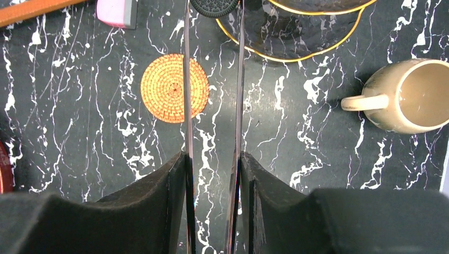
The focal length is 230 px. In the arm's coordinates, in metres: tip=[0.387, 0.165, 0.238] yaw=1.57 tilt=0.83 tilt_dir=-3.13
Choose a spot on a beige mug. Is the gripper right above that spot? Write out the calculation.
Beige mug: pixel (418, 95)
Where the gripper would land: (221, 133)
Offset right in the picture ≈ 0.288 m
Offset up in the picture ≈ 0.055 m
Picture right, in the arm's axes = (cos(yaw), sin(yaw)) = (cos(1.57), sin(1.57)) = (0.001, 1.000)
Picture up, in the arm's axes = (-sin(yaw), cos(yaw)) = (-1.000, 0.001)
Move = offset right × picture right + offset up × picture up = 0.288 × (0.001, 1.000) + 0.055 × (-1.000, 0.001) = (-0.055, 0.288) m
Goal = tip + move = (0.387, 0.165) + (-0.055, 0.288) = (0.332, 0.453) m
Distance to move = √((-0.055)² + 0.288²) = 0.293 m
Lined up (within 0.02 m)? 0.293 ≥ 0.02, so no
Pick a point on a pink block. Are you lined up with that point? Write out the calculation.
Pink block: pixel (114, 10)
Where the gripper would land: (221, 133)
Offset right in the picture ≈ -0.155 m
Offset up in the picture ≈ 0.183 m
Picture right, in the arm's axes = (cos(yaw), sin(yaw)) = (cos(1.57), sin(1.57)) = (0.001, 1.000)
Picture up, in the arm's axes = (-sin(yaw), cos(yaw)) = (-1.000, 0.001)
Move = offset right × picture right + offset up × picture up = -0.155 × (0.001, 1.000) + 0.183 × (-1.000, 0.001) = (-0.183, -0.155) m
Goal = tip + move = (0.387, 0.165) + (-0.183, -0.155) = (0.204, 0.010) m
Distance to move = √((-0.183)² + (-0.155)²) = 0.240 m
Lined up (within 0.02 m)? 0.240 ≥ 0.02, so no
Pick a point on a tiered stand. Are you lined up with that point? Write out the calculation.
Tiered stand: pixel (307, 26)
Where the gripper would land: (221, 133)
Offset right in the picture ≈ 0.136 m
Offset up in the picture ≈ 0.167 m
Picture right, in the arm's axes = (cos(yaw), sin(yaw)) = (cos(1.57), sin(1.57)) = (0.001, 1.000)
Picture up, in the arm's axes = (-sin(yaw), cos(yaw)) = (-1.000, 0.001)
Move = offset right × picture right + offset up × picture up = 0.136 × (0.001, 1.000) + 0.167 × (-1.000, 0.001) = (-0.167, 0.136) m
Goal = tip + move = (0.387, 0.165) + (-0.167, 0.136) = (0.220, 0.301) m
Distance to move = √((-0.167)² + 0.136²) = 0.215 m
Lined up (within 0.02 m)? 0.215 ≥ 0.02, so no
